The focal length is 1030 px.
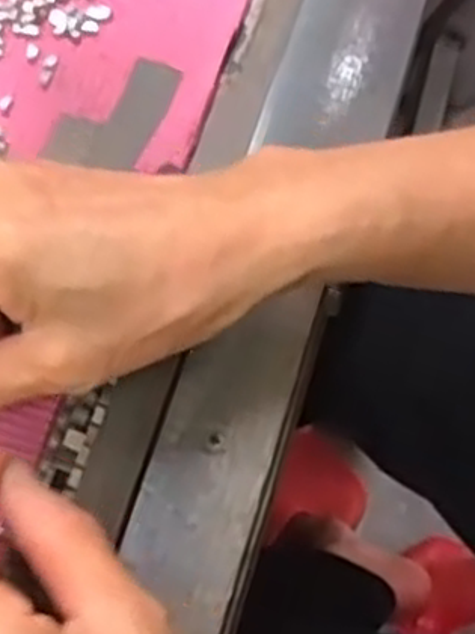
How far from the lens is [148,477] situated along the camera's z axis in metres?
0.349

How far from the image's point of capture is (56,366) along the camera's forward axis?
300 mm

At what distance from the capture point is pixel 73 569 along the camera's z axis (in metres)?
0.279

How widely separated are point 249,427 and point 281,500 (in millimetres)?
678

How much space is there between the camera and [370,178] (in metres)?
0.311

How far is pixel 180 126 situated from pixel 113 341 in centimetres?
12.6

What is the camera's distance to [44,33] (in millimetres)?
403

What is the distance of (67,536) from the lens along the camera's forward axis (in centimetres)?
28.5

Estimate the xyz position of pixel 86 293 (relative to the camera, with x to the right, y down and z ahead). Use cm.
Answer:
(-4.2, -0.7, 28.7)

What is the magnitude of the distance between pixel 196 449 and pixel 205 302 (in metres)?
0.076

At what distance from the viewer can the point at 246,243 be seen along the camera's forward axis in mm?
296

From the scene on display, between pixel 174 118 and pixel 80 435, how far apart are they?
0.132m

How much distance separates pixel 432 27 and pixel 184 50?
77.4 centimetres

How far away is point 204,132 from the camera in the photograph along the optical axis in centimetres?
40.9

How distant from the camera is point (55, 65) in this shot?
39.8 centimetres

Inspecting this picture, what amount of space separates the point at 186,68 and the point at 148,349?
144 mm

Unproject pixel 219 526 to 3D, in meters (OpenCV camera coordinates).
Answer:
(-0.006, 0.068, 0.346)

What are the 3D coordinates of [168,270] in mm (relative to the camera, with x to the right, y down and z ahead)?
(-20, -13, 292)
